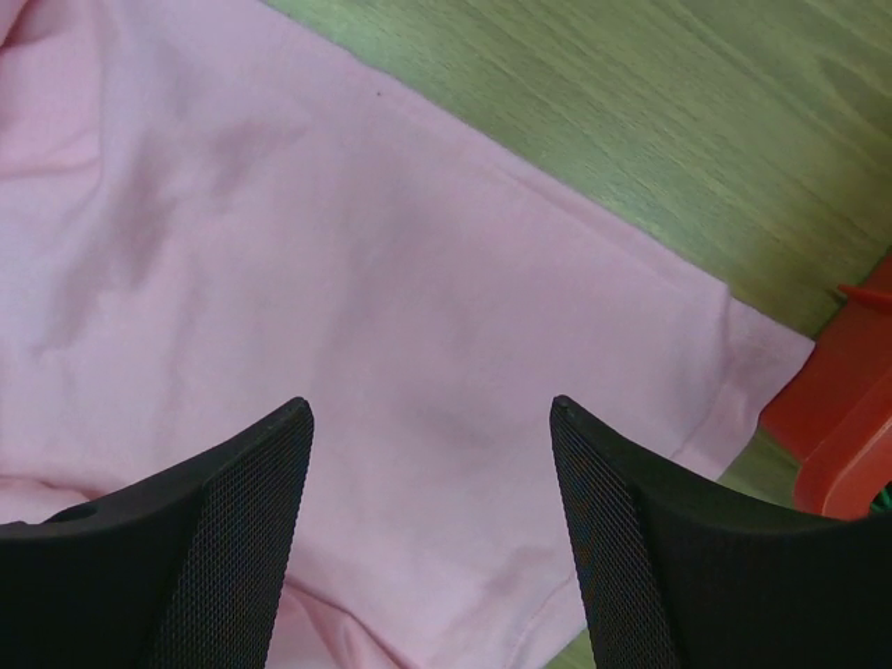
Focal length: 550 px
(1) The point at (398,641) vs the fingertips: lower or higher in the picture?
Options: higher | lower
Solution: lower
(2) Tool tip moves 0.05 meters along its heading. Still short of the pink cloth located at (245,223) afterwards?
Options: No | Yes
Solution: Yes
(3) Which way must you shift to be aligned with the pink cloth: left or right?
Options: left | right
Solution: left
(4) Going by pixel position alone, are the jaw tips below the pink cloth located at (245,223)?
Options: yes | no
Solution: yes
